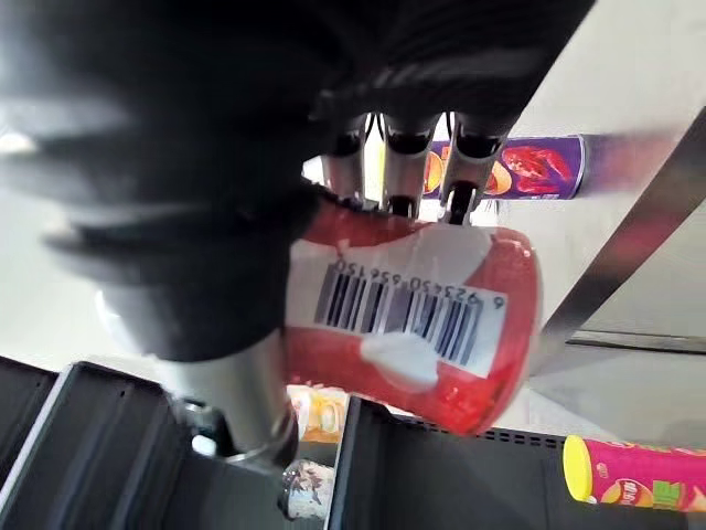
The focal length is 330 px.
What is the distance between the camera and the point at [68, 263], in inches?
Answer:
2 inches
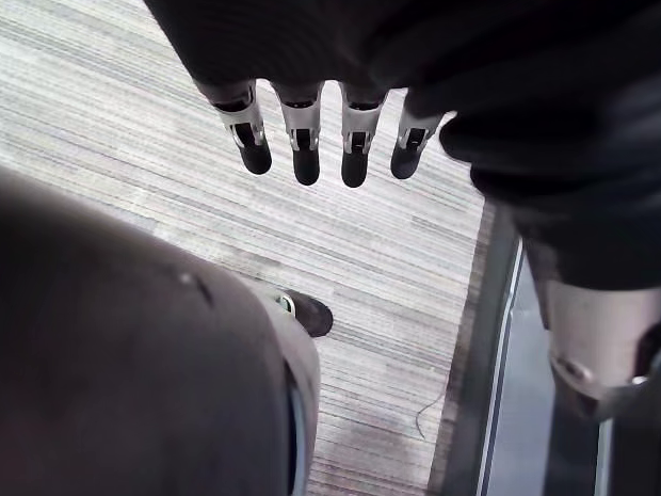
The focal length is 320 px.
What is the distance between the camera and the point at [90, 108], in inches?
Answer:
21 inches
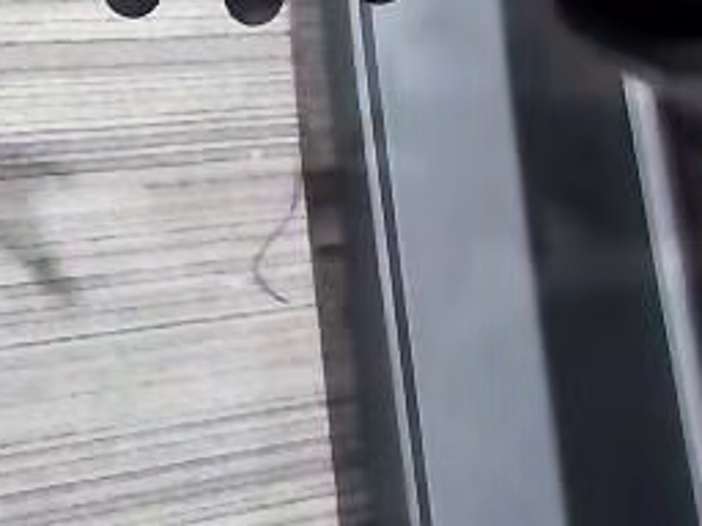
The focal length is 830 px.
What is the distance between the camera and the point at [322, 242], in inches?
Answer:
24 inches
